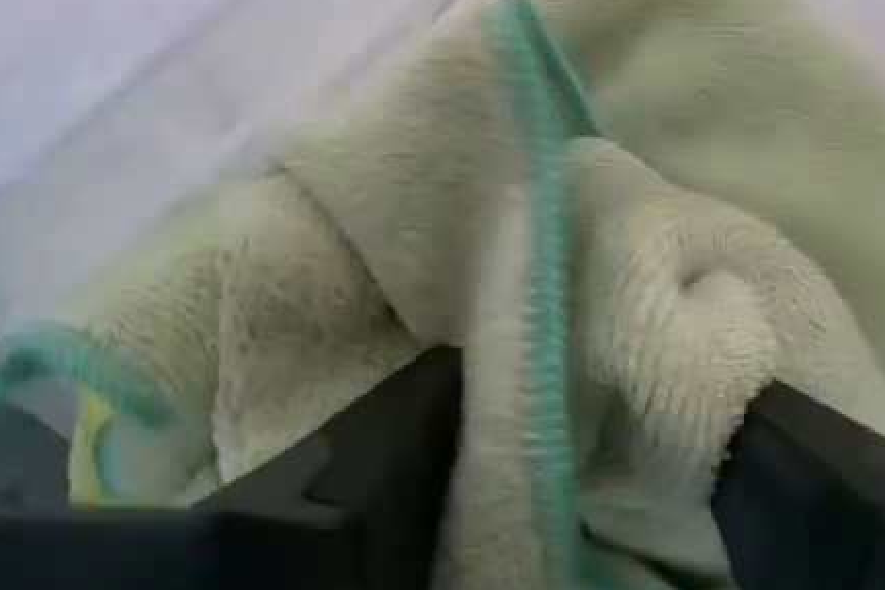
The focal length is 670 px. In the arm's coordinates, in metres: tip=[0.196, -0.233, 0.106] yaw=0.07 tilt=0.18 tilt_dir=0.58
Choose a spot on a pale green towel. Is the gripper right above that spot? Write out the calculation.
Pale green towel: at (666, 351)
Where the gripper would land: (580, 379)
Error right in the picture ≈ 0.003 m
Error up in the picture ≈ 0.016 m
Picture right, in the arm's axes = (cos(yaw), sin(yaw)) = (cos(0.07), sin(0.07)) = (0.998, 0.070)
Picture up, in the arm's axes = (-sin(yaw), cos(yaw)) = (-0.070, 0.998)
Move = error right × picture right + error up × picture up = 0.003 × (0.998, 0.070) + 0.016 × (-0.070, 0.998) = (0.002, 0.016) m
New position = tip + move = (0.196, -0.233) + (0.002, 0.016) = (0.198, -0.217) m
Length of the move = √(0.002² + 0.016²) = 0.016 m
Lined up (within 0.02 m)? 0.016 < 0.02, so yes
